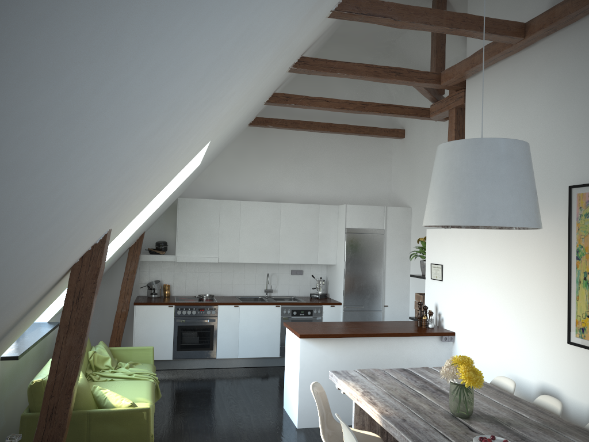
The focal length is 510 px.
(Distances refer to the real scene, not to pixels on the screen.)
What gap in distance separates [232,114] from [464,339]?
326 cm

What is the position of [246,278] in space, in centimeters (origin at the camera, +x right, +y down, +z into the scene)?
(-74, 90, 791)

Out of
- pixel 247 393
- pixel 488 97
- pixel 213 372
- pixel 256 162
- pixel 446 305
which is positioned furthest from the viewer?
pixel 256 162

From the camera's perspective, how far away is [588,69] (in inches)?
148

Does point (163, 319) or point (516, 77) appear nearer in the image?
point (516, 77)

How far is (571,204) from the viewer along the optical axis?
12.5ft

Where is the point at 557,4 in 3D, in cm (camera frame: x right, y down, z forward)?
(193, -158, 373)

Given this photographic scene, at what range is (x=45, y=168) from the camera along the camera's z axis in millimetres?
993

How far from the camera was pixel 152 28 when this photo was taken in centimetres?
87

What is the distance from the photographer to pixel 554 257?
4.00 m

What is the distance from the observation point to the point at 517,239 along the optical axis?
4427 millimetres

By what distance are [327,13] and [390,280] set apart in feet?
15.8

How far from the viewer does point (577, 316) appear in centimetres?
372

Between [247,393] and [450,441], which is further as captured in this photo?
[247,393]

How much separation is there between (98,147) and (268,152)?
689 cm

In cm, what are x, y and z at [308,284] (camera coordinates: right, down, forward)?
(23, 101, 814)

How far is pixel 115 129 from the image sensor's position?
1204mm

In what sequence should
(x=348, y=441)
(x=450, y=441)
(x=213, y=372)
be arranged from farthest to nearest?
(x=213, y=372) → (x=348, y=441) → (x=450, y=441)

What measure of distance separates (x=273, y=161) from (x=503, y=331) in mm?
4553

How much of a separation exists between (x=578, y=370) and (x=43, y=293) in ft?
11.9

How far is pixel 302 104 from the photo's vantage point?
635 cm

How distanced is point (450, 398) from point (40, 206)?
8.99ft

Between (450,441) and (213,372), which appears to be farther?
(213,372)
